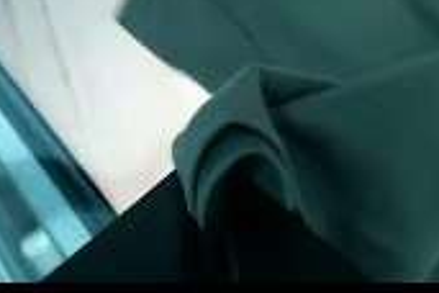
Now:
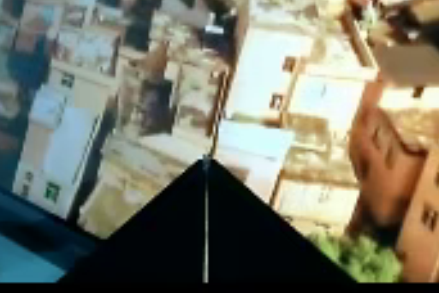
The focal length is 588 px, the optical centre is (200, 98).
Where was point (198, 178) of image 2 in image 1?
on the gripper
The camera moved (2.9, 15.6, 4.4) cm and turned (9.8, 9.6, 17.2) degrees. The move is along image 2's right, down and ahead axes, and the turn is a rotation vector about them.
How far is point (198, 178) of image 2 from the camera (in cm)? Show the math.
Match in image 1: it moves with the camera, so can't triangulate
Depth ≈ 17.7 cm
